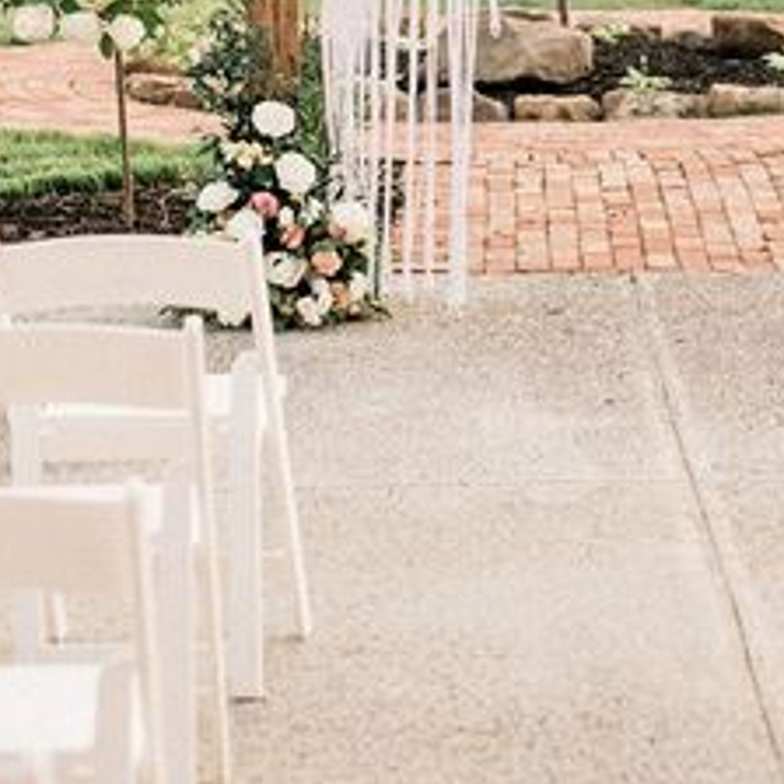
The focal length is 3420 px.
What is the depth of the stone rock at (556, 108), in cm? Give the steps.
Edges: (512, 108), (600, 108)
Physical size ≈ 30.6 cm
Apparent size = 600 − 512 = 88 px
Distance from the camera = focal length × physical size / apparent size = 3420 × 30.6 / 88 = 1189.2 cm
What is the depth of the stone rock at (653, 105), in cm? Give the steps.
Edges: (602, 104), (703, 104)
Physical size ≈ 35.1 cm
Apparent size = 703 − 602 = 101 px
Distance from the camera = focal length × physical size / apparent size = 3420 × 35.1 / 101 = 1188.5 cm
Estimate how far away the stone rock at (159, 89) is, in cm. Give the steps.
Edges: (128, 84), (195, 92)
Physical size ≈ 24.1 cm
Apparent size = √((195 − 128)² + (92 − 84)²) = 67 px
Distance from the camera = focal length × physical size / apparent size = 3420 × 24.1 / 67 = 1230.2 cm
